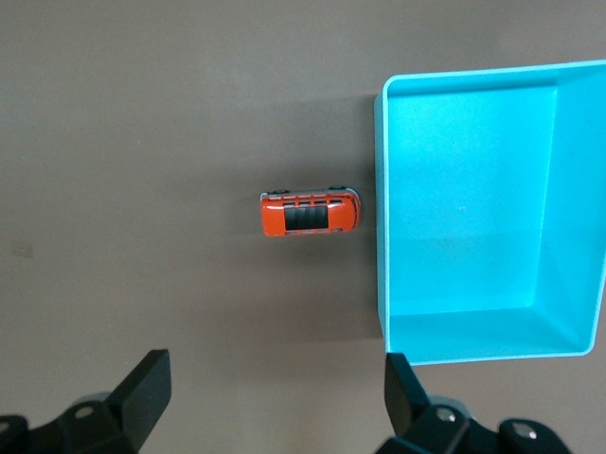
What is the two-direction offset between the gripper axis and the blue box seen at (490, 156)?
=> 24.6 cm right / 11.5 cm up
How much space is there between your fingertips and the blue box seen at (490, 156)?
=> approx. 40.9 cm
